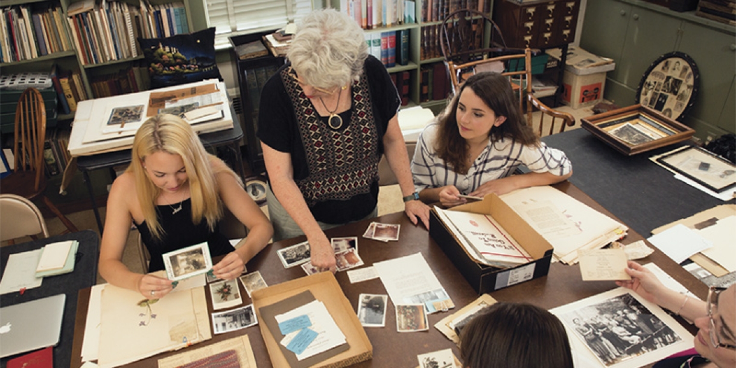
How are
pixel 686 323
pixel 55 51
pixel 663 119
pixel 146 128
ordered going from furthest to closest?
pixel 55 51, pixel 663 119, pixel 146 128, pixel 686 323

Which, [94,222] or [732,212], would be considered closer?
[732,212]

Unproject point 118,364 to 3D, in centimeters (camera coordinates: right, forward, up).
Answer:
(-67, 136, -48)

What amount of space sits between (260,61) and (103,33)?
3.32 feet

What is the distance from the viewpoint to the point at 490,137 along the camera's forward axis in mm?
2092

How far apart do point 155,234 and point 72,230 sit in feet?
5.20

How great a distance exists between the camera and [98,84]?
3482 mm

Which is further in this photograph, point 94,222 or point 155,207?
point 94,222

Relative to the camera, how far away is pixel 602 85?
475 cm

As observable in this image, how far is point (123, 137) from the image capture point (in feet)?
8.27

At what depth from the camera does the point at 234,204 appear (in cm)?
191

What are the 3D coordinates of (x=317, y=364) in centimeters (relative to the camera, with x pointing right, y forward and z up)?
(-13, 131, -46)

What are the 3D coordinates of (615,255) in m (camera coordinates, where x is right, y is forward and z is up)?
(0.78, 1.60, -0.22)

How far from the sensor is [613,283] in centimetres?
157

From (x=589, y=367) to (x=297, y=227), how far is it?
1.11 metres

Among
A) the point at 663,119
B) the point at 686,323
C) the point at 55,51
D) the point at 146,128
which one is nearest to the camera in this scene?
the point at 686,323

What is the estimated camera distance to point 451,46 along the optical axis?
420cm

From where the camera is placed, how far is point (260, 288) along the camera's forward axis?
61.1 inches

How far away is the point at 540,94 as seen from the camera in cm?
462

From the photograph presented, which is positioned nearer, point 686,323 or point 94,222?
point 686,323

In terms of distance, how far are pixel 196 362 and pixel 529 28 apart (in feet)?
12.6

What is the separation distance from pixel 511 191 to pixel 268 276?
3.33 feet

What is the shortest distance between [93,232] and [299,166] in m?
0.88
